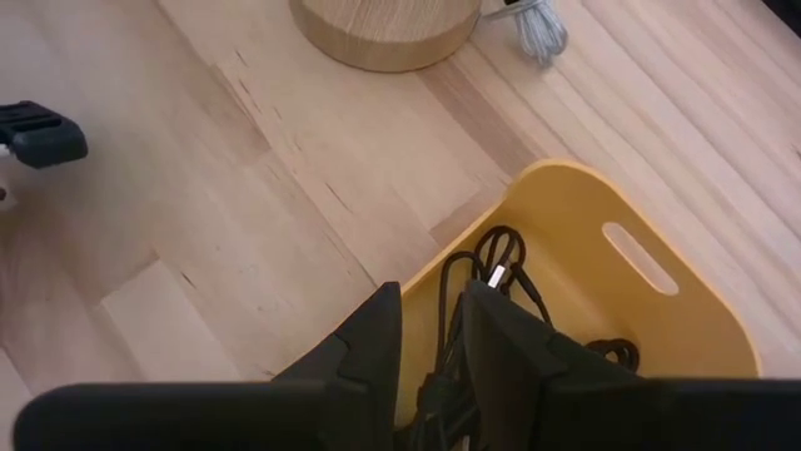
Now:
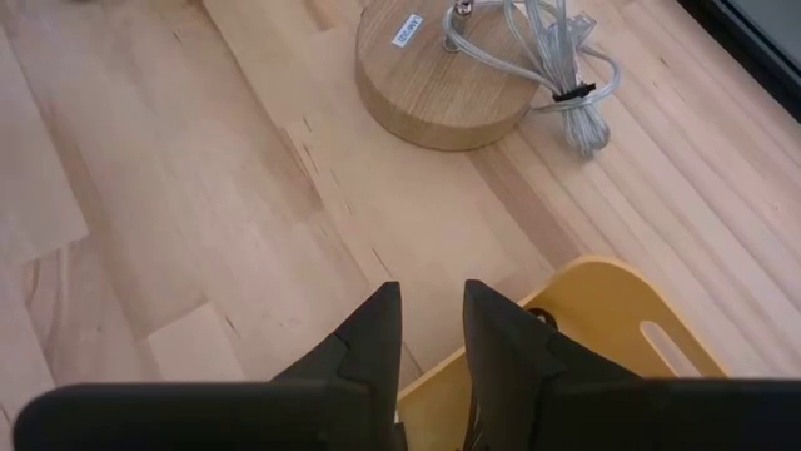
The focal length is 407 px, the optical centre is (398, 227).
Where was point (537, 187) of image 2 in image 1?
[495, 102]
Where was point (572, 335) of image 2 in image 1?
[539, 249]
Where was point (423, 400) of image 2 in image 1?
hidden
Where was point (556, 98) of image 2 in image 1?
[507, 1]
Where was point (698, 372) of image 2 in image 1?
[662, 267]
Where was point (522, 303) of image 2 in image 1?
[481, 220]
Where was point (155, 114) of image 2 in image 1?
[69, 64]
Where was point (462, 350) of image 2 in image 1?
[422, 273]
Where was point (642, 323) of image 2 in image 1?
[605, 225]
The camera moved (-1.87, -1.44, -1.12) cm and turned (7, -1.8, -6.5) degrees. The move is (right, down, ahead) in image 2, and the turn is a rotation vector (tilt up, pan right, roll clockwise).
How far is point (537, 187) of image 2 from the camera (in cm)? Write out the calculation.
Same point in image 1: (495, 102)
Lens distortion: small
Without the rotation = (495, 102) rotated by (-7, 1.8, 6.5) degrees = (516, 166)
Shift in x = 516 - 537 = -21 px
Pixels from centre = 516 - 398 = 118 px
Depth = (focal length * move right - pixels from centre * move ahead) / shift = (407 * (-1.87) - 118 * (-1.12)) / (-21) = (-761.09 - (-132.16)) / (-21) = -628.93 / (-21) = 29.9 cm
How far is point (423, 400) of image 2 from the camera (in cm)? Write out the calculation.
Same point in image 1: hidden, so can't triangulate
Depth by eye ~ 24.3 cm
